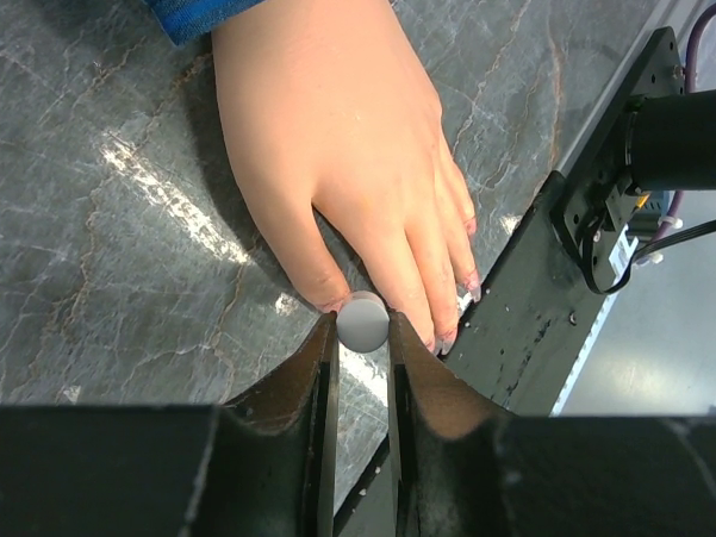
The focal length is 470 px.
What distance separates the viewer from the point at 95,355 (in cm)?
14.1

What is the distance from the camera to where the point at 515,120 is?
0.827 ft

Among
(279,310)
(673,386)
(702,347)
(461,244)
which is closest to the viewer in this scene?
(279,310)

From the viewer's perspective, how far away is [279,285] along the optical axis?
17.6cm

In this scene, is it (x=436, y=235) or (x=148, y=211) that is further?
(x=436, y=235)

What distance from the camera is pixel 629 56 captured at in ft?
1.06

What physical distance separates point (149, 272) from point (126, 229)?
0.01 m

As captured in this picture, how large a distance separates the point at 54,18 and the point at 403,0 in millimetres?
131

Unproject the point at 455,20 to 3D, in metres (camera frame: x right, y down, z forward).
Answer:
(0.046, -0.116, 0.216)

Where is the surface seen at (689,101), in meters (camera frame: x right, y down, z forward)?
(0.203, -0.102, 0.277)

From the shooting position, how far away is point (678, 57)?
0.35 m

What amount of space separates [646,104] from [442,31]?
17.5 cm

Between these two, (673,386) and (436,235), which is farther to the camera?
(673,386)

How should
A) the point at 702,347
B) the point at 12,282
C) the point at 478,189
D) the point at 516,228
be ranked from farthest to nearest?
the point at 702,347 > the point at 516,228 > the point at 478,189 > the point at 12,282

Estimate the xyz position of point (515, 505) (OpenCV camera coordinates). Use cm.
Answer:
(1.0, 1.6, 3.1)

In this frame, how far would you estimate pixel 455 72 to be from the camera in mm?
220

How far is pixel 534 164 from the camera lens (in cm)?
26.8

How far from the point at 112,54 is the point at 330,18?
0.06m

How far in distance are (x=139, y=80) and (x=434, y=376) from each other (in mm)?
121

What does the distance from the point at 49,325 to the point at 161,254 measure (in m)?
0.04

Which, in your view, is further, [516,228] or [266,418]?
[516,228]

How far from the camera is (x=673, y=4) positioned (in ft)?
1.18

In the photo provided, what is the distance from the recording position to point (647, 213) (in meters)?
0.36
